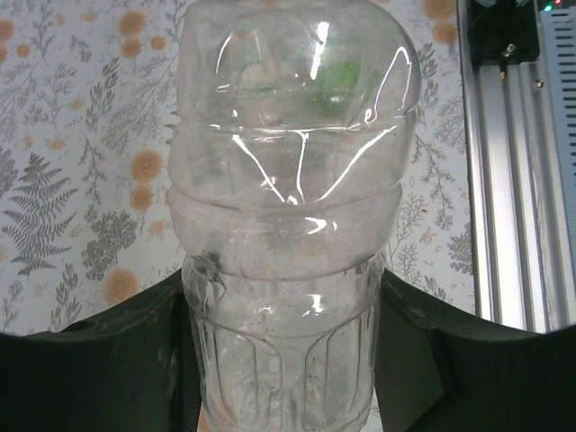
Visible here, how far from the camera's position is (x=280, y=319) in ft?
0.282

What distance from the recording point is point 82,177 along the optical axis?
43.6 centimetres

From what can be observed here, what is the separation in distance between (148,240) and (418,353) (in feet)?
1.241

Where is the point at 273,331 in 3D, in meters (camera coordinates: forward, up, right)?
(0.086, -0.028, -0.003)

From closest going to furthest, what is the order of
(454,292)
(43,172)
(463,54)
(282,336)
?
(282,336)
(454,292)
(463,54)
(43,172)

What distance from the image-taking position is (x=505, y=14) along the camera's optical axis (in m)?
0.404

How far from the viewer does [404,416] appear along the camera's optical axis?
0.088 metres

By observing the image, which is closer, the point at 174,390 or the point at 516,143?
the point at 174,390

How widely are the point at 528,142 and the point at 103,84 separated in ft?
1.713

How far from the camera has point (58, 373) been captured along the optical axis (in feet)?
0.172

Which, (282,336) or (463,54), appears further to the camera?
(463,54)

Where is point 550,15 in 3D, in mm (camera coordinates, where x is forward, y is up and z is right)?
(411, 236, 312)

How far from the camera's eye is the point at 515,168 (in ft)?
1.230

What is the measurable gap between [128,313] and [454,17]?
0.496 m

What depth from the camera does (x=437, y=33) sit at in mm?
422

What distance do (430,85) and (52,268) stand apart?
1.618 ft

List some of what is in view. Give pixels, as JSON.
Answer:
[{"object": "bottle", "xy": [293, 180]}]

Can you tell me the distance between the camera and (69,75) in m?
0.476
